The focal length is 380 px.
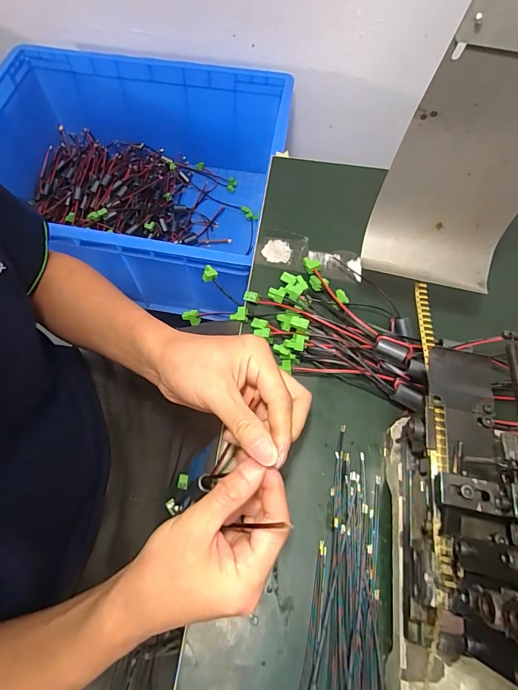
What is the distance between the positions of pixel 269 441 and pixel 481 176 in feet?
0.92

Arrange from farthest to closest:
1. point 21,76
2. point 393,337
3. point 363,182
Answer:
point 21,76
point 363,182
point 393,337

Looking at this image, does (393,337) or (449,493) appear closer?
(449,493)

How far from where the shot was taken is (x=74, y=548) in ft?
1.32

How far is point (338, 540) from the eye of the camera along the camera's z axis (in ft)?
1.17

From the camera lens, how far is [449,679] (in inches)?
11.85

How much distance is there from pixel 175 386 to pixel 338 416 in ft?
0.56

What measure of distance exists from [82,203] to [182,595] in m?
0.67

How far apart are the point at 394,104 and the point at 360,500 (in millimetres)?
662

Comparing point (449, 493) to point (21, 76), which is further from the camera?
point (21, 76)

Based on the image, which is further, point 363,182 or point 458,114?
point 363,182

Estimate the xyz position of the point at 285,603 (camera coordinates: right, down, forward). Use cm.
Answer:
(2.0, 20.4, 34.1)

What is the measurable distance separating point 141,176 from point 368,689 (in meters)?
0.80

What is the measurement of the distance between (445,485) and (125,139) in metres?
0.83

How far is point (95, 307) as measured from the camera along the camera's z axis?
0.37 metres

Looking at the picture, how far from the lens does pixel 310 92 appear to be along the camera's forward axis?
69.2cm

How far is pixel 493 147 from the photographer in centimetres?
29.3

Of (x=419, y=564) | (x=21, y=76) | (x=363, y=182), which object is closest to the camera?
(x=419, y=564)

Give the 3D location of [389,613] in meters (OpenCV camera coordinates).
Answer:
(0.102, 0.209, 0.344)

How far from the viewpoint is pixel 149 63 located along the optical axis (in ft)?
1.96

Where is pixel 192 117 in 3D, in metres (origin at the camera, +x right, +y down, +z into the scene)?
(-0.134, -0.463, 0.700)

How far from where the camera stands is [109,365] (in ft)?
1.76

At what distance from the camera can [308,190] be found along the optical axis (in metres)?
0.52
